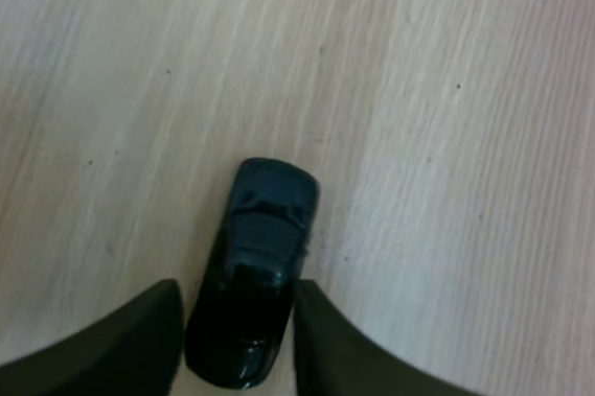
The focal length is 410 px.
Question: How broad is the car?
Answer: 2.6 cm or so.

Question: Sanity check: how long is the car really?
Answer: It's about 6.8 cm long.

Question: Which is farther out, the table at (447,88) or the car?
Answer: It's the table.

